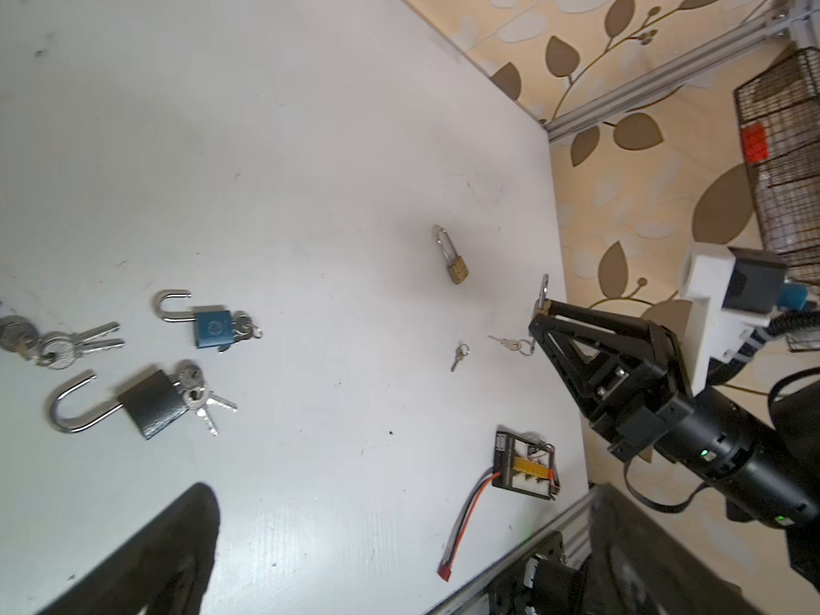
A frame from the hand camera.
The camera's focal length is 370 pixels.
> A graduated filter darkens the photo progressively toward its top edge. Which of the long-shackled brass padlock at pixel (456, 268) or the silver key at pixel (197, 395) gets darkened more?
the long-shackled brass padlock
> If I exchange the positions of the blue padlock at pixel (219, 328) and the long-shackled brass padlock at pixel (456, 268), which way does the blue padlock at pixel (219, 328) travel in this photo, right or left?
right
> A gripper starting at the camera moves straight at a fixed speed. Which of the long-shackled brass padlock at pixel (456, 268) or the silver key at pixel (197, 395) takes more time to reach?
the long-shackled brass padlock
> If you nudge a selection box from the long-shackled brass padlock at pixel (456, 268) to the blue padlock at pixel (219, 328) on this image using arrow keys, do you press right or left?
left
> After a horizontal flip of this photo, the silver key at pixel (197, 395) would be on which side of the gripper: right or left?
right
